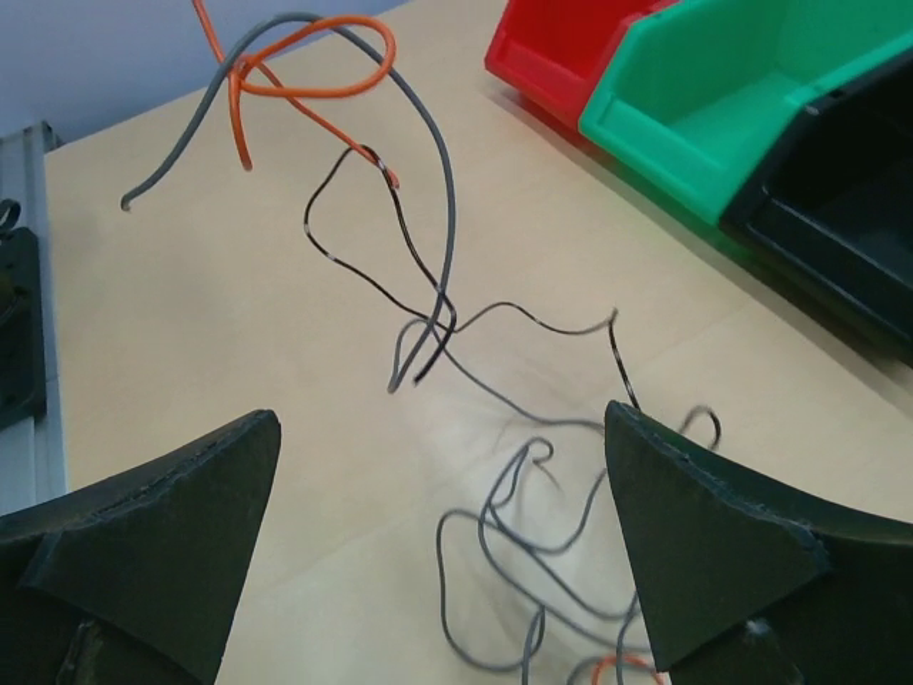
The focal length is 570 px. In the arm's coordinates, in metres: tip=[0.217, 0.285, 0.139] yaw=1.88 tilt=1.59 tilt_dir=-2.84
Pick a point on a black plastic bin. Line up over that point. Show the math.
Black plastic bin: at (825, 206)
Going straight down, the gripper lands at: (490, 573)
Error right in the picture ≈ 0.205 m
Error up in the picture ≈ 0.185 m
Picture right, in the arm's axes = (cos(yaw), sin(yaw)) = (cos(1.88), sin(1.88)) = (-0.304, 0.953)
Picture up, in the arm's axes = (-sin(yaw), cos(yaw)) = (-0.953, -0.304)
Move = error right * picture right + error up * picture up = 0.205 * (-0.304, 0.953) + 0.185 * (-0.953, -0.304) = (-0.239, 0.139) m
Target = tip + move = (0.217, 0.285) + (-0.239, 0.139) = (-0.022, 0.424) m
Distance to move = sqrt((-0.239)^2 + 0.139^2) = 0.276 m
Lined up before the move (within 0.02 m)? 0.276 >= 0.02, so no
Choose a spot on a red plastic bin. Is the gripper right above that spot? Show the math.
Red plastic bin: at (552, 49)
Going straight down, the gripper lands at: (490, 573)
Error right in the picture ≈ 0.073 m
Error up in the picture ≈ 0.376 m
Picture right, in the arm's axes = (cos(yaw), sin(yaw)) = (cos(1.88), sin(1.88)) = (-0.304, 0.953)
Picture up, in the arm's axes = (-sin(yaw), cos(yaw)) = (-0.953, -0.304)
Move = error right * picture right + error up * picture up = 0.073 * (-0.304, 0.953) + 0.376 * (-0.953, -0.304) = (-0.381, -0.045) m
Target = tip + move = (0.217, 0.285) + (-0.381, -0.045) = (-0.164, 0.240) m
Distance to move = sqrt((-0.381)^2 + (-0.045)^2) = 0.384 m
Lined up (within 0.02 m)? 0.384 >= 0.02, so no
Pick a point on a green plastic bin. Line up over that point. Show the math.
Green plastic bin: at (705, 82)
Going straight down, the gripper lands at: (490, 573)
Error right in the picture ≈ 0.167 m
Error up in the picture ≈ 0.299 m
Picture right, in the arm's axes = (cos(yaw), sin(yaw)) = (cos(1.88), sin(1.88)) = (-0.304, 0.953)
Picture up, in the arm's axes = (-sin(yaw), cos(yaw)) = (-0.953, -0.304)
Move = error right * picture right + error up * picture up = 0.167 * (-0.304, 0.953) + 0.299 * (-0.953, -0.304) = (-0.336, 0.068) m
Target = tip + move = (0.217, 0.285) + (-0.336, 0.068) = (-0.119, 0.353) m
Distance to move = sqrt((-0.336)^2 + 0.068^2) = 0.343 m
Lined up before the move (within 0.02 m)? 0.343 >= 0.02, so no
